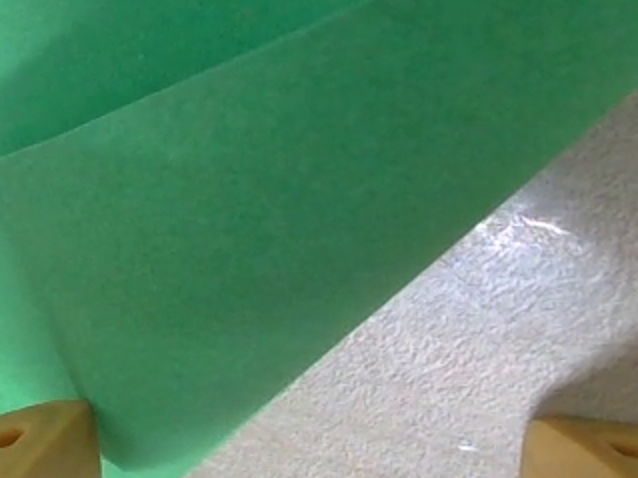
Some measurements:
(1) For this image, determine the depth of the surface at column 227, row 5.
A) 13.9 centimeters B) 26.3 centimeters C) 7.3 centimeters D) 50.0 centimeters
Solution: C) 7.3 centimeters
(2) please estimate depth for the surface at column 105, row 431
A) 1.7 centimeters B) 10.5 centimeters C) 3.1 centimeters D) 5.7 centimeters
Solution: B) 10.5 centimeters
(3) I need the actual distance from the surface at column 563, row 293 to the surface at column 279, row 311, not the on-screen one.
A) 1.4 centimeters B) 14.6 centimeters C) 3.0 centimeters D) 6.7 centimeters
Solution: C) 3.0 centimeters
